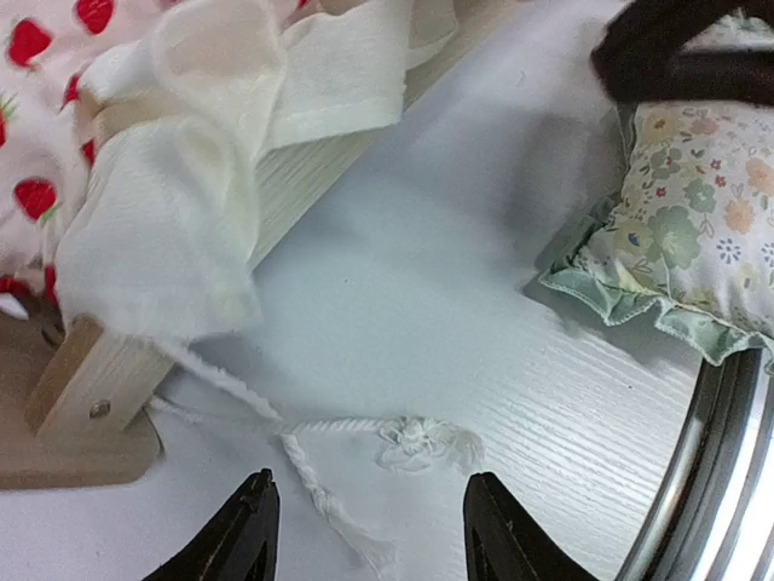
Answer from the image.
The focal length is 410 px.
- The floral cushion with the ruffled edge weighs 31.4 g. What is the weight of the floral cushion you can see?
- 31.4 g
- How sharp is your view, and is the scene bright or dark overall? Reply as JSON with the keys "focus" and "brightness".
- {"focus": "somewhat soft, with the dark object at the top right blurred", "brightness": "bright"}
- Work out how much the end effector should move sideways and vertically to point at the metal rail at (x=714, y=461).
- Right: 15.4 centimeters, down: 4.1 centimeters
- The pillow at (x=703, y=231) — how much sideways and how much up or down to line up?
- Right: 12.7 centimeters, up: 5.3 centimeters
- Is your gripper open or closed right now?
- My gripper is open.
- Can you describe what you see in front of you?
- I see a pale surface with a wooden frame on the left, draped with white fabric and cloth with a red strawberry-like print. White knotted cords trail from the frame across the surface. On the right is a floral cushion with a green ruffled edge, near a curved dark and silver rim.
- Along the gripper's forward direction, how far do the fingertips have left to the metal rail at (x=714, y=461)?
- 2.2 centimeters
